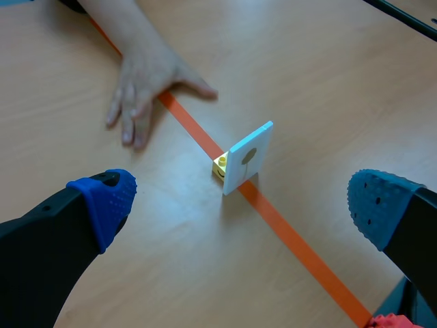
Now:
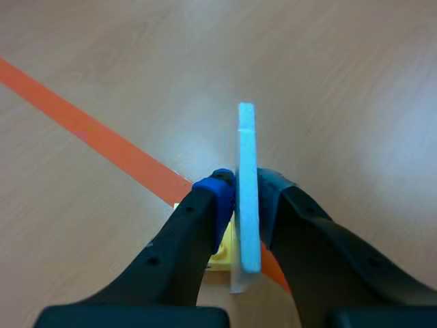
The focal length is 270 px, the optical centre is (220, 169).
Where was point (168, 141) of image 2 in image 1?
[208, 117]
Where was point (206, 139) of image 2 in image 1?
[227, 123]
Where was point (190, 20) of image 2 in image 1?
[236, 57]
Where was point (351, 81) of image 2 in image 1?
[310, 121]
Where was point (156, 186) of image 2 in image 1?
[196, 136]
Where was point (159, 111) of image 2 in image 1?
[206, 101]
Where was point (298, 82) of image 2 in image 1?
[283, 111]
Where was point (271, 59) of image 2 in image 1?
[274, 95]
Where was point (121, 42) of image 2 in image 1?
[193, 55]
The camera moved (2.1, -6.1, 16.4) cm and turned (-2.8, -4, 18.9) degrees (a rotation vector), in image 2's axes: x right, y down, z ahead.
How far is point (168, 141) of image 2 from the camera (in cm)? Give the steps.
In image 1: (208, 117)
Lens distortion: small
Without the rotation = (208, 117) rotated by (2.8, 4, -18.9) degrees = (208, 107)
Parallax in x = 208 − 168 = 40 px
Pixels from centre = 208 − 220 = -12 px
Depth = (focal length × move right − pixels from centre × move ahead) ÷ parallax = (270 × 2.1 − (-12) × 16.4) ÷ 40 = (567 − (-196.8)) ÷ 40 = 763.8 ÷ 40 = 19.1 cm
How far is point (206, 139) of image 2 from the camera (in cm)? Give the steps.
In image 1: (227, 123)
Lens distortion: small
Without the rotation = (227, 123) rotated by (2.8, 4, -18.9) degrees = (228, 107)
Parallax in y = 107 − 139 = -32 px
Pixels from centre = 107 − 169 = -62 px
Depth = (focal length × move down − pixels from centre × move ahead) ÷ parallax = (270 × (-6.1) − (-62) × 16.4) ÷ (-32) = (-1647 − (-1016.8)) ÷ (-32) = -630.2 ÷ (-32) = 19.7 cm
